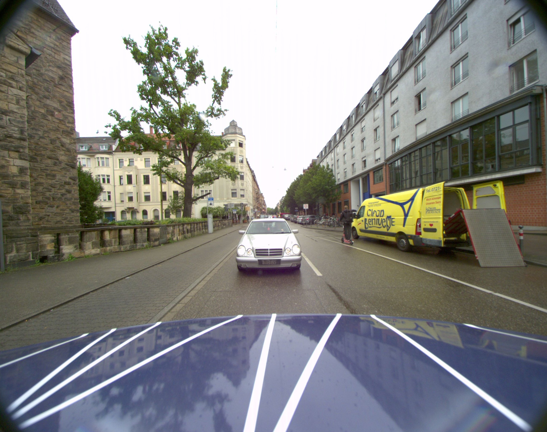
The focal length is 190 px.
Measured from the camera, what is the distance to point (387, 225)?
28.1ft

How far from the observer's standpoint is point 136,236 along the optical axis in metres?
8.72

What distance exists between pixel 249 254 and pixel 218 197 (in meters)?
37.8

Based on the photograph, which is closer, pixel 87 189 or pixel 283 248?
pixel 283 248

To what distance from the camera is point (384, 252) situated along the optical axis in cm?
867

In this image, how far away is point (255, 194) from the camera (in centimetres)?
7321

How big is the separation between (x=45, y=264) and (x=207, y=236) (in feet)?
30.5

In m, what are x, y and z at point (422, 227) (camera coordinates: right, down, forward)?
(5.23, 0.35, 6.79)

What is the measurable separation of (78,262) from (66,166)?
5.32 meters

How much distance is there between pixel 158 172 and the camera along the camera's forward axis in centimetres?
2682

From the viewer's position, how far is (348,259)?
7072mm

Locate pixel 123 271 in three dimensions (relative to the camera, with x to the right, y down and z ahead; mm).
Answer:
(-4619, 1622, 5864)

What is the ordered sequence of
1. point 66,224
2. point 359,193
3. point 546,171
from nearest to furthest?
point 66,224 → point 546,171 → point 359,193

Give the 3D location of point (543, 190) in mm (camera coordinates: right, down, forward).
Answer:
(13983, -1430, 10001)

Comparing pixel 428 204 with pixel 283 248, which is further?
pixel 428 204

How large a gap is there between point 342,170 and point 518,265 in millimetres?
34362

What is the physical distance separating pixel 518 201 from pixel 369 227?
9.13 meters

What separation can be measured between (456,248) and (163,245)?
12994 mm

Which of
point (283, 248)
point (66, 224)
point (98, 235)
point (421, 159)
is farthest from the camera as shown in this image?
point (421, 159)

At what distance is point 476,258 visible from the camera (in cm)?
532

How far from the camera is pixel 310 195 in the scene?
41.9 metres

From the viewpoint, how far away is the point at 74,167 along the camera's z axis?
30.5 ft

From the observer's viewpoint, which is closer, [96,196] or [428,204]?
[428,204]
